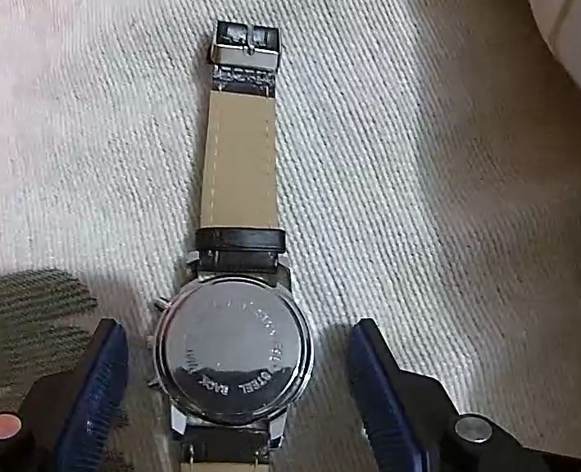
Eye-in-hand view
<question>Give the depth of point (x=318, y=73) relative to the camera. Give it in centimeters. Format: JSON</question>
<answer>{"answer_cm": 13.7}</answer>
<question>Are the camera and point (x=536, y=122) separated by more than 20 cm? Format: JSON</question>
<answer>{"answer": false}</answer>
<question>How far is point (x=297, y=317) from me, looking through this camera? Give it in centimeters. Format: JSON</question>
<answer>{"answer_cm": 12.0}</answer>
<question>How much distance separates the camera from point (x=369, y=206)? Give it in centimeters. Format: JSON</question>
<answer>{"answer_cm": 13.1}</answer>
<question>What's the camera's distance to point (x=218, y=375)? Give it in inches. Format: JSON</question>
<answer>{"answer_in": 4.5}</answer>
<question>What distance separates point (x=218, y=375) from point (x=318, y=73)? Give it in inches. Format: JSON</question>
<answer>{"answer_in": 3.3}</answer>
